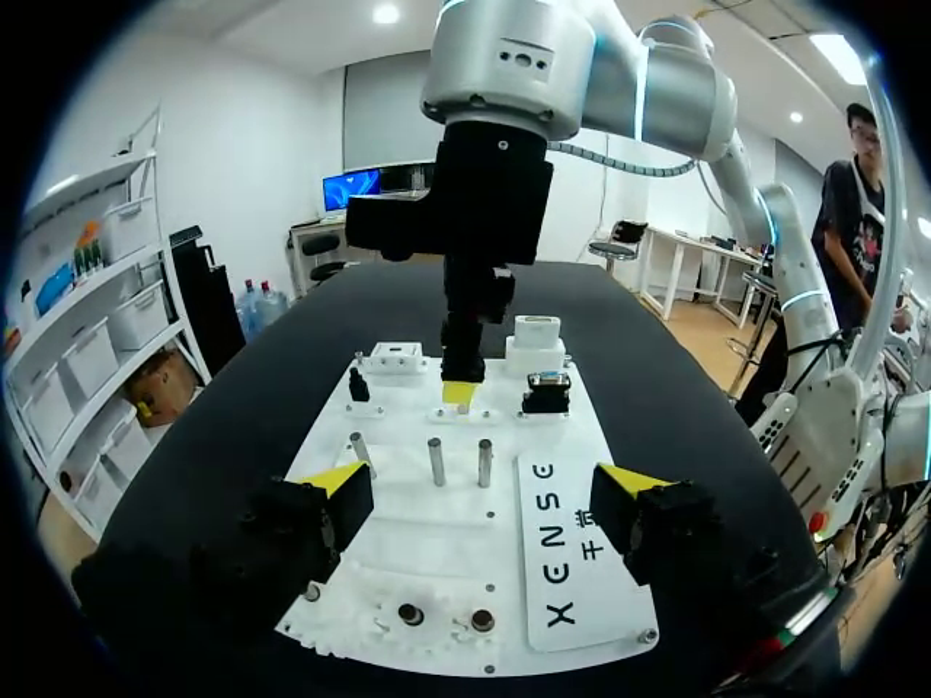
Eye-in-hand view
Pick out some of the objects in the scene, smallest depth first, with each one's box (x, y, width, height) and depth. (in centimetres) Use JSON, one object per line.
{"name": "white plastic board", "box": [278, 359, 380, 317], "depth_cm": 15.0}
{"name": "silver metal peg", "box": [479, 439, 13, 50], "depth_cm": 17.2}
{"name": "silver metal peg", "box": [428, 438, 19, 49], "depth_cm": 17.3}
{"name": "white plastic block", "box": [514, 316, 48, 33], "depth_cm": 29.8}
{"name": "white plastic block", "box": [506, 336, 60, 42], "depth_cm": 30.7}
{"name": "white plastic block", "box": [364, 342, 62, 33], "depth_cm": 30.8}
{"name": "black stool", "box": [301, 233, 45, 51], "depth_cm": 198.4}
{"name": "computer monitor", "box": [323, 169, 58, 43], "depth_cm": 250.4}

